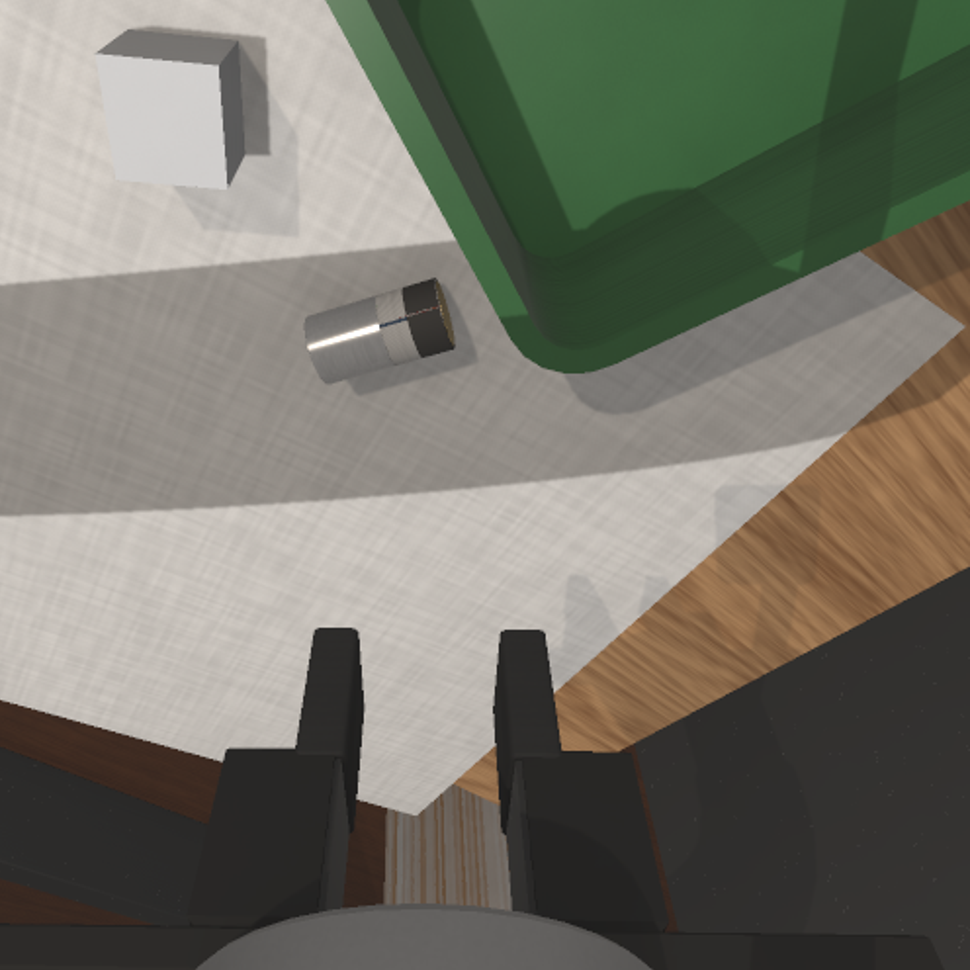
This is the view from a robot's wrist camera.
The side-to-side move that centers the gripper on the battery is 0.7 in to the left.
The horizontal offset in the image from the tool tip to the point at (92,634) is 7.1 in to the left.
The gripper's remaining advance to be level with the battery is 6.2 in.
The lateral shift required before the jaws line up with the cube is 2.9 in to the left.
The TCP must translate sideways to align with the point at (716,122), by 3.6 in to the right.
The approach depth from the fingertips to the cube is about 5.7 in.
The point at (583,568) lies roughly 9.8 in from the fingertips.
